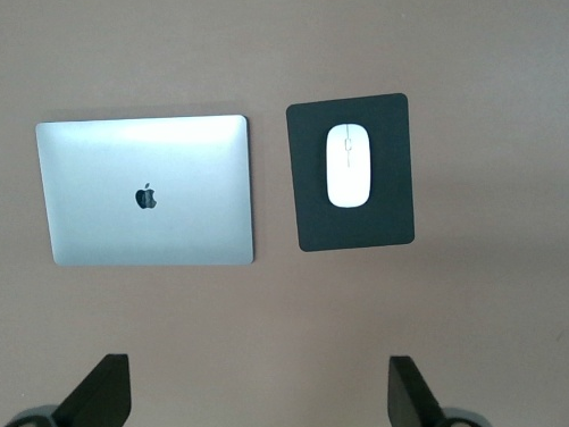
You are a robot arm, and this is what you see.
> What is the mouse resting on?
The mouse is resting on a dark mouse pad.
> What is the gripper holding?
The gripper isn't holding anything.
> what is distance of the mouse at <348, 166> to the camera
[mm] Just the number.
588
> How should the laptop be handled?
Grip the closed laptop gently by its edges and keep it level so it isn't scratched or dropped.
